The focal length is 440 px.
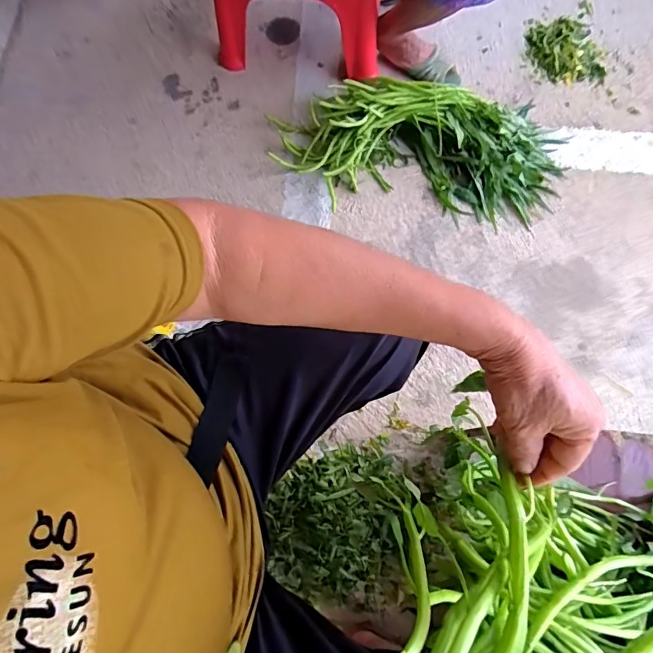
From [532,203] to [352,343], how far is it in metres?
0.809

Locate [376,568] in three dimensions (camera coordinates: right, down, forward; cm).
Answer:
(9.2, 44.7, 81.3)

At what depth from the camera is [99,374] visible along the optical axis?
435 millimetres

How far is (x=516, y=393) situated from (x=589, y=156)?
107.3 cm

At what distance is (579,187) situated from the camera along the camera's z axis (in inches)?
42.11

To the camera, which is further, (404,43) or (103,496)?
(404,43)

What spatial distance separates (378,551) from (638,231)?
0.926 m

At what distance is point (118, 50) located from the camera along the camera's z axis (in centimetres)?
118.8

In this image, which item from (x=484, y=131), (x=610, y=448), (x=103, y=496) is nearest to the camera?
(x=103, y=496)

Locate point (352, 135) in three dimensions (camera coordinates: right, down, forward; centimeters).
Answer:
(6.0, -44.8, 103.0)

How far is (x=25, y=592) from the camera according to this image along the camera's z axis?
19.1 cm

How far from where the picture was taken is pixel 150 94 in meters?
1.148

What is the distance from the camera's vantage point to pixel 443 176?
1056mm

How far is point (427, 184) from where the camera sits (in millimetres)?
1045

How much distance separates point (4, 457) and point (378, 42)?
1.212 m

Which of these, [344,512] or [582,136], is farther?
[582,136]

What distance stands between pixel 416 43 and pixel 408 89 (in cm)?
16.4

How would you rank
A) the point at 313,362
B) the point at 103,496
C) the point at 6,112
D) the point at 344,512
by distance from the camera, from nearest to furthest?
1. the point at 103,496
2. the point at 313,362
3. the point at 344,512
4. the point at 6,112

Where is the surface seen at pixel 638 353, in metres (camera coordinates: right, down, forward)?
(0.669, 0.057, 0.942)

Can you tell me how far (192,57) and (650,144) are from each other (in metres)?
1.203

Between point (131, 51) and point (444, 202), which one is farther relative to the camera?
point (131, 51)

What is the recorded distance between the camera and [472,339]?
28.7cm

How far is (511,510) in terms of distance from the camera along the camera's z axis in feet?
1.047
